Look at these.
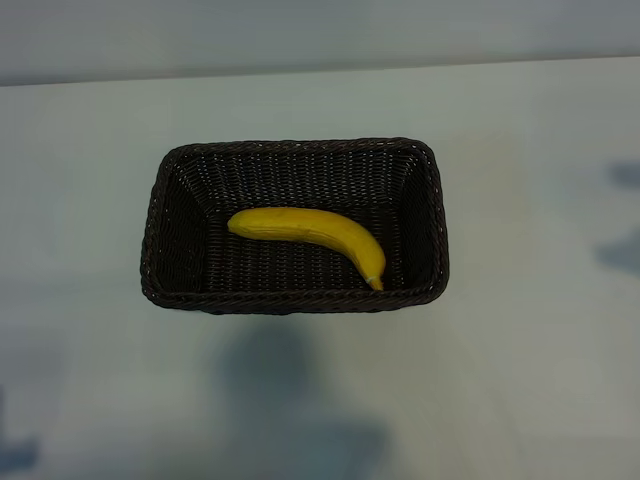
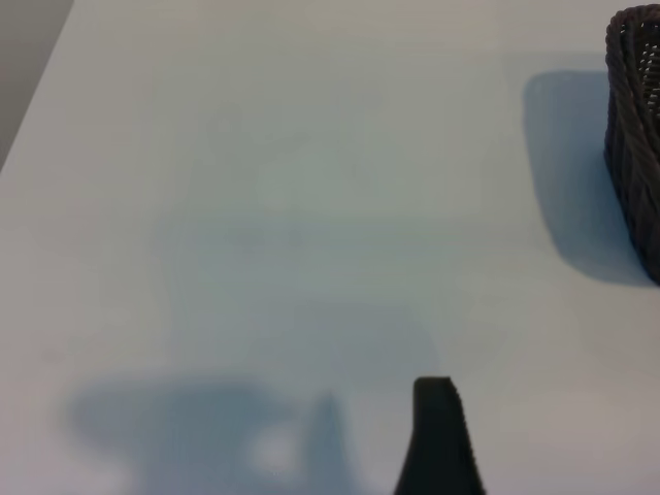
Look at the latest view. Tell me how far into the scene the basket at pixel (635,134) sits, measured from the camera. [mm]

344mm.

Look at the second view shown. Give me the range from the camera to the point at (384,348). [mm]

337mm.

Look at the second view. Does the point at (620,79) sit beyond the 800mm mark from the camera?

No.

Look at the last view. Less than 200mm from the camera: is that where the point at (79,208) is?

No.

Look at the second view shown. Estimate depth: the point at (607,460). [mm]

304mm.

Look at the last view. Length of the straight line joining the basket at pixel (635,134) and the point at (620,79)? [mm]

48mm.

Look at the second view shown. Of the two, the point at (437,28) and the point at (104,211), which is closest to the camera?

The point at (104,211).

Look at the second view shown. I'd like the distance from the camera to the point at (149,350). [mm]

333mm.

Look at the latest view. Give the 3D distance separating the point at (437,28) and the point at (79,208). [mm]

369mm.

